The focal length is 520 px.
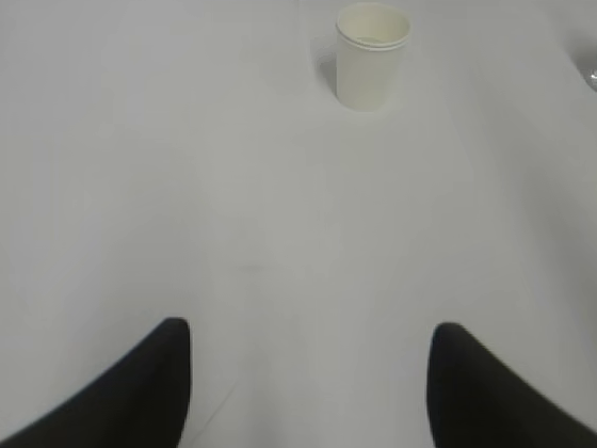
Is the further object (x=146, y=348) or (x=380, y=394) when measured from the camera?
(x=380, y=394)

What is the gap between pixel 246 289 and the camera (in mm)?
397

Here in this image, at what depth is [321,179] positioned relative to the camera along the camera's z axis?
47.3cm

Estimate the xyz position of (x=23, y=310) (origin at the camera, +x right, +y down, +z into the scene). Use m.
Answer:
(-0.193, 0.061, 0.378)

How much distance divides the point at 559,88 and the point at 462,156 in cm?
17.6

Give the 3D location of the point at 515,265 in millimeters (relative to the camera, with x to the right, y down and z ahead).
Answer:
(175, 33, 424)

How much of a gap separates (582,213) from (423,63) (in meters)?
0.245

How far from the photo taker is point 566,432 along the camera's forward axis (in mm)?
78

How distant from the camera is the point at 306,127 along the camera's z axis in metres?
0.517

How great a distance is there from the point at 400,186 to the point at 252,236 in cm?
14.4

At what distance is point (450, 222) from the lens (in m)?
0.449

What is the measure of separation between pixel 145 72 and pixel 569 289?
1.493 ft

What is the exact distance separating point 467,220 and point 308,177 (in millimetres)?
144

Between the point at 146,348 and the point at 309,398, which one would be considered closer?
the point at 146,348

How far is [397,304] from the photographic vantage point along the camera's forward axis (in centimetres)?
39.6

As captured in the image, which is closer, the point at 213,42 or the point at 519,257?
the point at 519,257

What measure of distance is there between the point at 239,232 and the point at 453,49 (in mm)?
367

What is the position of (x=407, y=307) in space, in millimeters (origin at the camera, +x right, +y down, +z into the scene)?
(82, 63, 395)

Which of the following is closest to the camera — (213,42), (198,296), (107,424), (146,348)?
(107,424)

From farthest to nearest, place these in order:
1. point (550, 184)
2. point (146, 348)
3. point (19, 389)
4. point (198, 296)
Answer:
point (550, 184) > point (198, 296) > point (19, 389) > point (146, 348)

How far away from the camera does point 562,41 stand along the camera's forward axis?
0.642 meters

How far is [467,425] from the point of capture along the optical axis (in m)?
0.098

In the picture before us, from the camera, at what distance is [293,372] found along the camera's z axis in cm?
35.9
